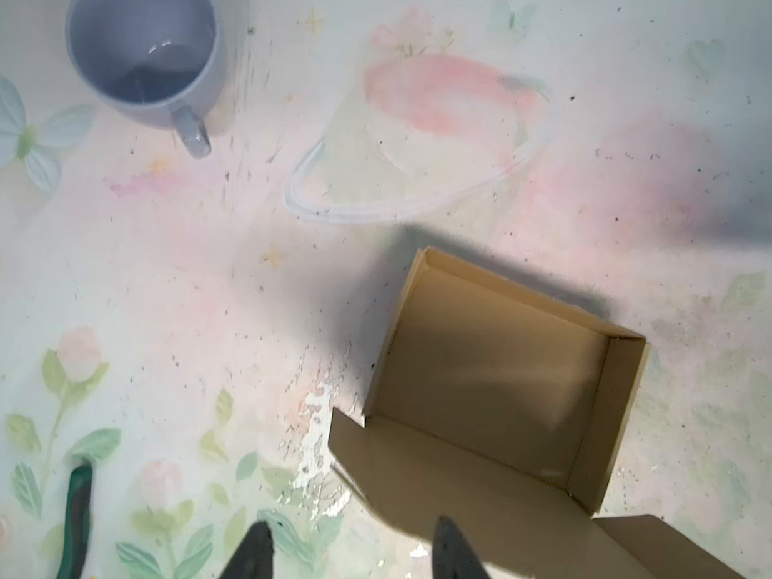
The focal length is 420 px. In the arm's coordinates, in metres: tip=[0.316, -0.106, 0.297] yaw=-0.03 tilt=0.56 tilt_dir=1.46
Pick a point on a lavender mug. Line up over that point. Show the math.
Lavender mug: pixel (142, 25)
Spot straight below the gripper: (328, 384)
Error right in the picture ≈ -0.166 m
Error up in the picture ≈ 0.299 m
Picture right, in the arm's axes = (cos(yaw), sin(yaw)) = (cos(-0.03), sin(-0.03)) = (1.000, -0.030)
Picture up, in the arm's axes = (-sin(yaw), cos(yaw)) = (0.030, 1.000)
Move = error right × picture right + error up × picture up = -0.166 × (1.000, -0.030) + 0.299 × (0.030, 1.000) = (-0.157, 0.304) m
New position = tip + move = (0.316, -0.106) + (-0.157, 0.304) = (0.159, 0.198) m
Distance to move = √((-0.157)² + 0.304²) = 0.342 m
Lined up to begin with (within 0.02 m)? 0.342 ≥ 0.02, so no
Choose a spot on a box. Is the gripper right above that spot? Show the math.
Box: pixel (504, 374)
Spot straight below the gripper: (328, 384)
Error right in the picture ≈ 0.163 m
Error up in the picture ≈ 0.007 m
Picture right, in the arm's axes = (cos(yaw), sin(yaw)) = (cos(-0.03), sin(-0.03)) = (1.000, -0.030)
Picture up, in the arm's axes = (-sin(yaw), cos(yaw)) = (0.030, 1.000)
Move = error right × picture right + error up × picture up = 0.163 × (1.000, -0.030) + 0.007 × (0.030, 1.000) = (0.163, 0.002) m
New position = tip + move = (0.316, -0.106) + (0.163, 0.002) = (0.479, -0.104) m
Distance to move = √(0.163² + 0.002²) = 0.163 m
Lined up (within 0.02 m)? 0.163 ≥ 0.02, so no
